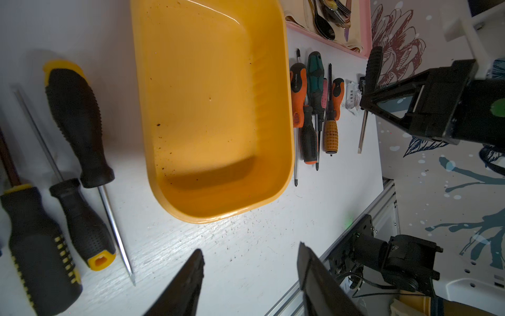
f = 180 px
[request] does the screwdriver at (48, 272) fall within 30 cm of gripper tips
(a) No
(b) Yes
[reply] b
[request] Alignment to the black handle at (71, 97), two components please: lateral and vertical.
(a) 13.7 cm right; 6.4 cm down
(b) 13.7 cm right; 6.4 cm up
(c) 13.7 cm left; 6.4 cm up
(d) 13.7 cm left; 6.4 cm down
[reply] c
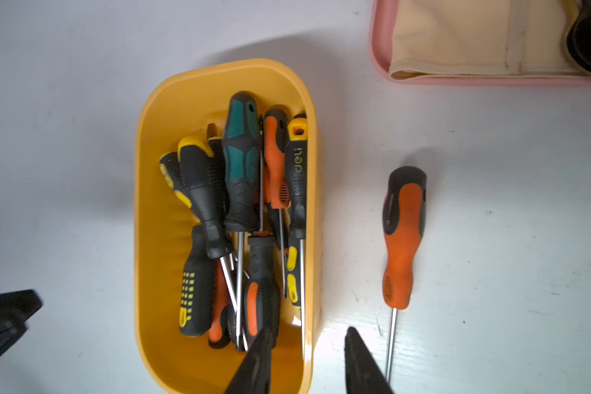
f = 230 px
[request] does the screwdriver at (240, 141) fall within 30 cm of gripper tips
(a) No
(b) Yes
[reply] b
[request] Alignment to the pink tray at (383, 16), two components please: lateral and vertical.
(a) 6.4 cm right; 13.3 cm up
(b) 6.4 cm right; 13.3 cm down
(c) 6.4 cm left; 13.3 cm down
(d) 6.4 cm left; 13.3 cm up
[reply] a
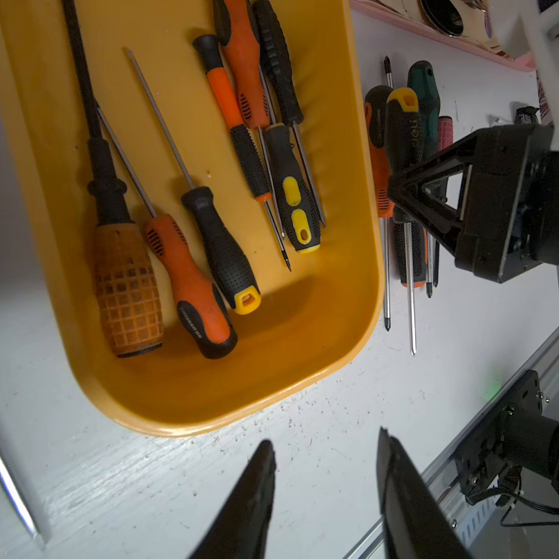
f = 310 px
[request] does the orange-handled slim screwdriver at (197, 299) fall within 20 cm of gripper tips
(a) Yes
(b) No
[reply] a
